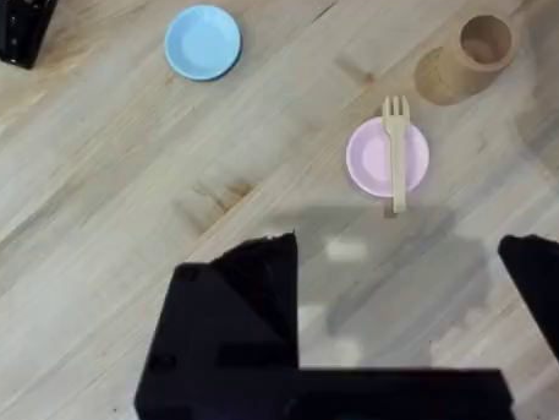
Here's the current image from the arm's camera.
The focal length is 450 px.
Operator: Compute the depth of the wooden fork at pixel (396,156) in camera coordinates. (Unit: inches) Tell me briefly.
Robot: Roughly 16.9in from the viewpoint.
Operator: What is the distance between the camera and the pink plate at pixel (373,162)? (Unit: inches) Tell me briefly.
Robot: 17.2in from the camera.
Operator: Give me the depth of the brown container at pixel (477,48). (Unit: inches) Answer in a sentence.
Robot: The brown container at pixel (477,48) sits about 16.8in away.
Operator: How far does the camera sit from the spot at pixel (300,136)? (Unit: inches) Answer in a sentence.
Robot: The camera is 17.8in from the spot at pixel (300,136).
Operator: What is the depth value of the spot at pixel (74,287)? (Unit: inches) Answer in a sentence.
Robot: That's 18.3in.
Operator: Does the spot at pixel (345,197) fall at a range of less than 10in from the camera?
Robot: Nope.
Operator: How much distance separates the camera from the spot at pixel (295,74)? (Unit: inches) Answer in a sentence.
Robot: The camera is 18.0in from the spot at pixel (295,74).
Operator: Please compute the straight-line distance between the wooden fork at pixel (396,156) and the brown container at pixel (477,48). (Unit: inches) Answer in a sentence.
Robot: They're about 5.2in apart.
